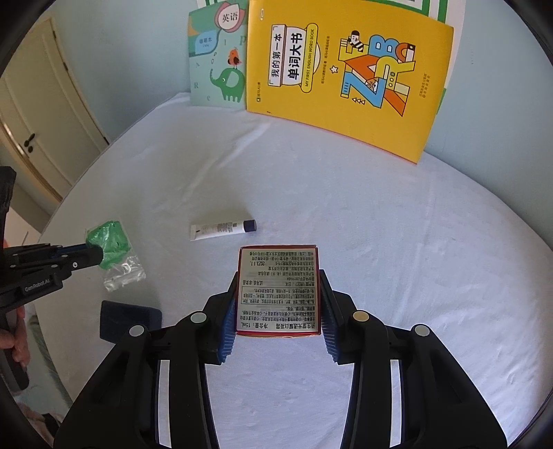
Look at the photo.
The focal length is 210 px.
- The small red-edged box: how wide? Measure in mm. A rough figure will do. Answer in JSON.
- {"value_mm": 39}
- Tell which is farther away: the tube or the green bag. Answer in JSON.
- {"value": "tube"}
- I'm wondering how far the small red-edged box @ (278, 290) is from the yellow word book @ (346, 76). Measure in mm. A rough figure will do. Answer in JSON.
- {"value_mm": 312}
- Does the small red-edged box or the mint elephant notebook sit farther from the camera? Answer in JSON.
- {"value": "mint elephant notebook"}
- Depth estimate for the yellow word book, please. Measure in mm. A rough figure will do. Answer in JSON.
- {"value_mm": 248}
